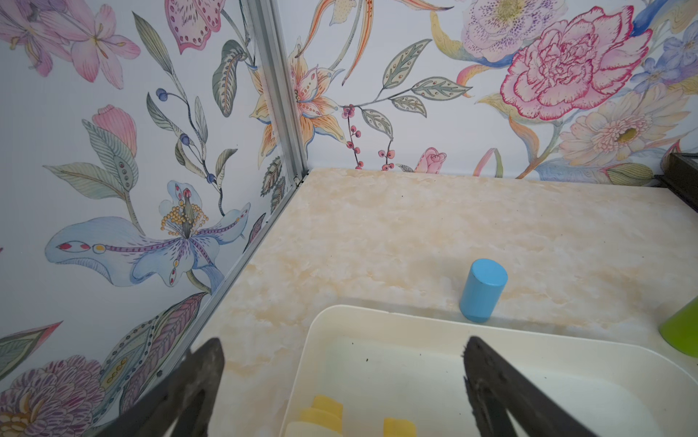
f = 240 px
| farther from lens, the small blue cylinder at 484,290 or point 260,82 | point 260,82 |
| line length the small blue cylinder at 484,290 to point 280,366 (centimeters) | 19.7 |
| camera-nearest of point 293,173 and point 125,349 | point 125,349 |
